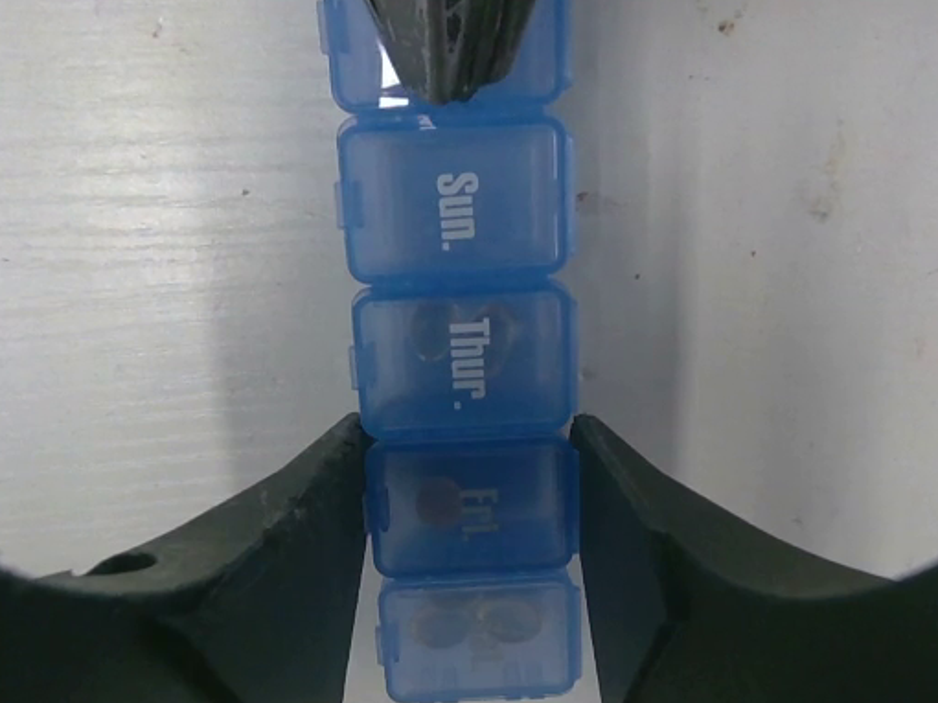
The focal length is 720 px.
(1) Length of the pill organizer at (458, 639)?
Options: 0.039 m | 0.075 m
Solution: 0.039 m
